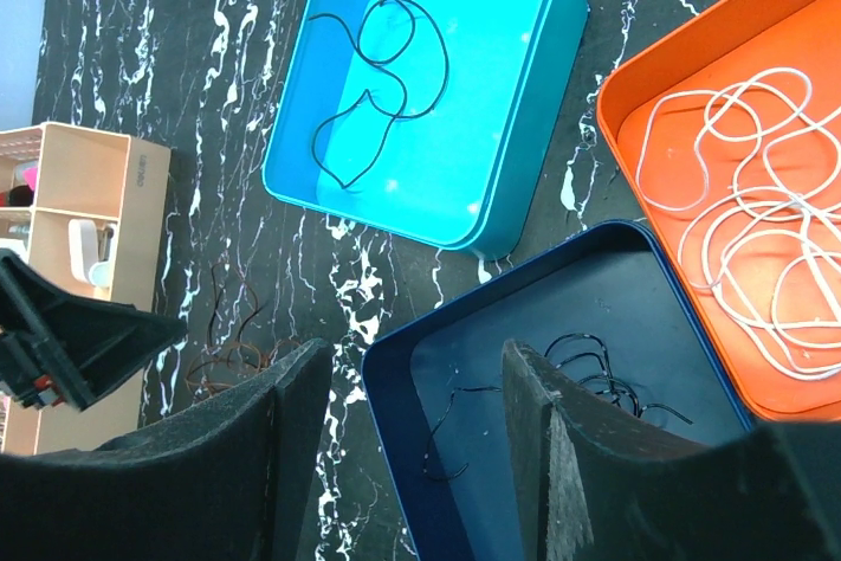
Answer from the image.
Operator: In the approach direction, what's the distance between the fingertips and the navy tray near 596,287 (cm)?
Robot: Roughly 11 cm.
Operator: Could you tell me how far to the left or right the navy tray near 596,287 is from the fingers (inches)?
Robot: Right: 4 in.
